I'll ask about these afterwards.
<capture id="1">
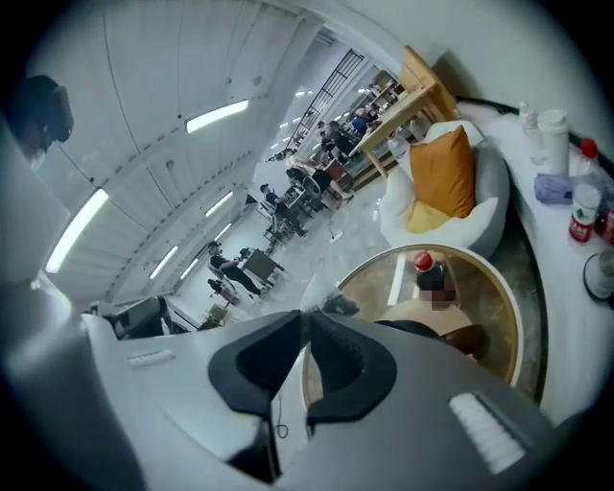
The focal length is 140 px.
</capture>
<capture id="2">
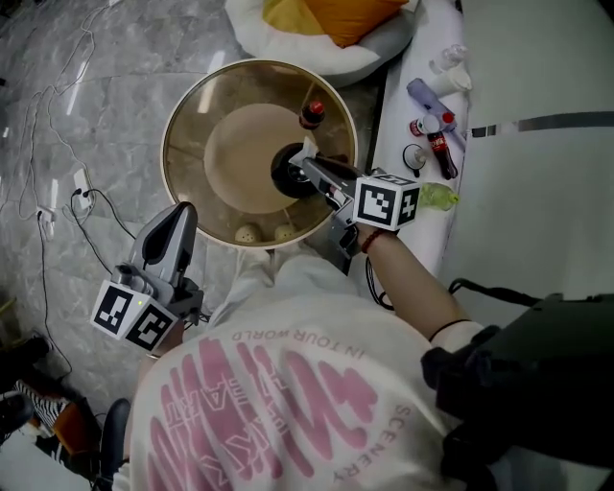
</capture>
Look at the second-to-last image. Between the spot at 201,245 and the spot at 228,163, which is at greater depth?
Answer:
the spot at 201,245
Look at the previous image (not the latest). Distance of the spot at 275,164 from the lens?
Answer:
roughly 13.6 feet
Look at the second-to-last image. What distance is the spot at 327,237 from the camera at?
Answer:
roughly 8.0 feet
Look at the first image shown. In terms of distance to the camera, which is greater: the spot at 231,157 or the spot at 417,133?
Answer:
the spot at 231,157
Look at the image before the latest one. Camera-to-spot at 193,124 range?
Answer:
roughly 4.4 feet
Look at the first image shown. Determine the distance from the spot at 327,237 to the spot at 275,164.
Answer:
roughly 10.2 feet
